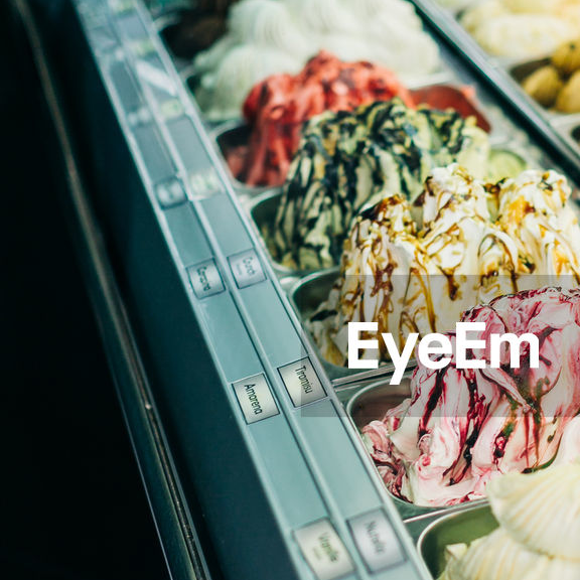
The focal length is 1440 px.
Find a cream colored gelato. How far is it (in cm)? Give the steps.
Position in the image: (454, 253)
Endpoints: (315, 317), (575, 214)
Apparent span = √((575 − 315)² + (317 − 214)²) = 280 px
Physical span ≈ 24.7 cm
Depth = focal length × physical span ÷ apparent span = 1440 × 24.7 ÷ 280 = 127.0 cm
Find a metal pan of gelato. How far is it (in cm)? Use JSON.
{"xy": [528, 396], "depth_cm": 113.3}
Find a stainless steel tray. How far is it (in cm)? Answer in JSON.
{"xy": [391, 396], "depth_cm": 122.8}
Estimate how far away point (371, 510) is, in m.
1.07
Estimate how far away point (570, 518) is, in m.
1.03
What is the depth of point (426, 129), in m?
1.46
